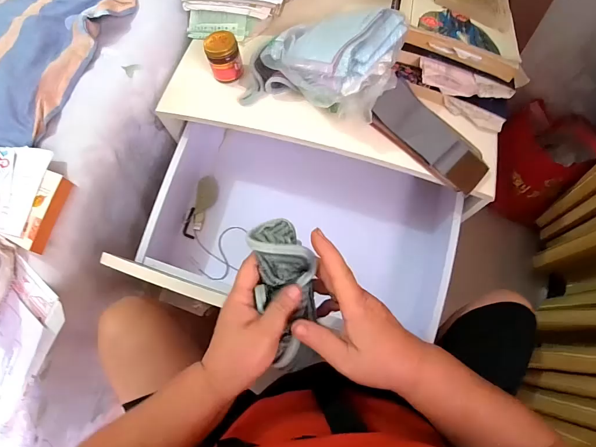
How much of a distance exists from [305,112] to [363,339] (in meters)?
0.296

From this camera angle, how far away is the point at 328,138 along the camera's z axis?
1.431ft

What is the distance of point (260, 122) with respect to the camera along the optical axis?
0.442 metres

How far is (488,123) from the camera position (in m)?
0.426

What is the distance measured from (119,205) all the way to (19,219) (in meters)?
0.160

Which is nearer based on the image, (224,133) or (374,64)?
(374,64)

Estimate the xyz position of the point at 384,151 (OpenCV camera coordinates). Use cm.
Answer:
(10.8, -8.8, 42.6)

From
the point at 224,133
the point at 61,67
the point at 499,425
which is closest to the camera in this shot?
the point at 499,425

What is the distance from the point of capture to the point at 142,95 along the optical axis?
471 millimetres

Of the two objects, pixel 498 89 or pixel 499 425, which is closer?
pixel 499 425

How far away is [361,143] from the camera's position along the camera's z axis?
432 mm

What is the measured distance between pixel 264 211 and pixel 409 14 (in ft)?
1.217

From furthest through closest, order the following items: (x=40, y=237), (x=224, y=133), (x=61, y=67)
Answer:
(x=224, y=133) > (x=61, y=67) > (x=40, y=237)

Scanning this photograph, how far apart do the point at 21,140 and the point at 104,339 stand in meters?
0.325

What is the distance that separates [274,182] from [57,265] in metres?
0.358

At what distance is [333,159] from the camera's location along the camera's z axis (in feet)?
1.887

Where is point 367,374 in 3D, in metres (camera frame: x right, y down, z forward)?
(0.059, 0.120, 0.266)

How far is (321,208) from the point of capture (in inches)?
22.44

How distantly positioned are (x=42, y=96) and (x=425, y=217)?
2.080ft

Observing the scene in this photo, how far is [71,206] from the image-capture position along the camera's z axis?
411 millimetres

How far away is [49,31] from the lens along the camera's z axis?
0.433 meters

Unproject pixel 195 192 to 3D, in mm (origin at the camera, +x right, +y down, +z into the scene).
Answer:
(-170, -52, 578)
